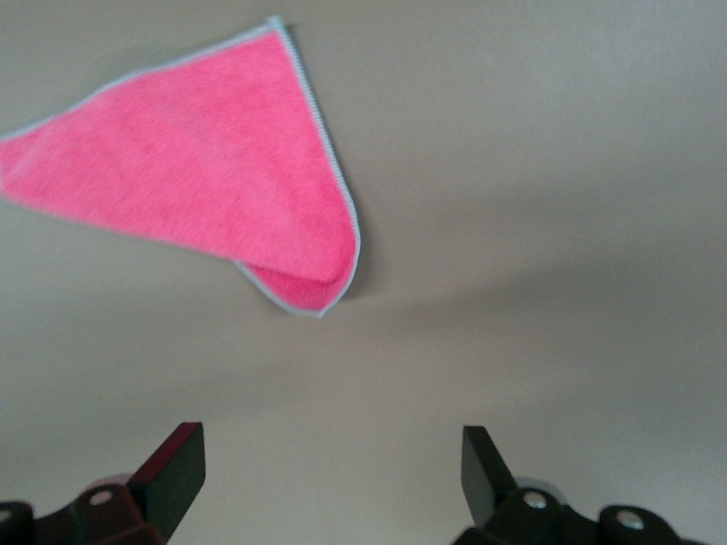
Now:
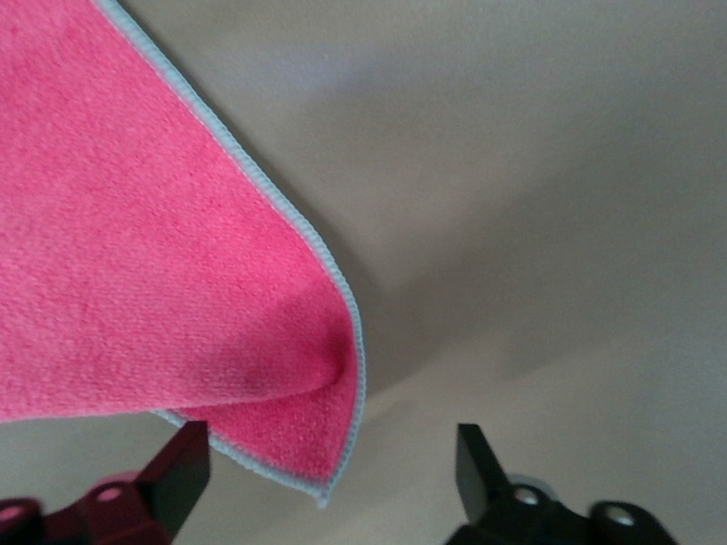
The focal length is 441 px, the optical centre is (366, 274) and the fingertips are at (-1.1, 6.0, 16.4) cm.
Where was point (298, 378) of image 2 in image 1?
[317, 272]
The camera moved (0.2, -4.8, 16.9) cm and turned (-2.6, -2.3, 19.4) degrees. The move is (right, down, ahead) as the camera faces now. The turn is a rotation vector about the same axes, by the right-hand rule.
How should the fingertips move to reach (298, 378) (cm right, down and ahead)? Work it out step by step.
Same point in image 1: (317, 272)
Lens distortion: small
Without the rotation = (317, 272) rotated by (2.6, 2.3, -19.4) degrees = (333, 266)
Shift in y = 266 - 378 = -112 px
Pixels from centre = 266 - 274 = -8 px
Depth = (focal length × move down - pixels from centre × move ahead) / shift = (441 × (-4.8) - (-8) × 16.9) / (-112) = (-2116.8 - (-135.2)) / (-112) = -1981.6 / (-112) = 17.7 cm
Right of the camera = (x - centre x) × depth / focal length = (298 - 366) × 17.7 / 441 = -2.7 cm
Down from the camera = (y - centre y) × depth / focal length = (378 - 274) × 17.7 / 441 = 4.2 cm
From the fingertips = (right, down, depth) - fingertips = (-2.7, 4.2, 17.7) - (-1.1, 6.0, 16.4) = (-1.6, -1.8, 1.3) cm
Would closing now pinch that exact spot? no
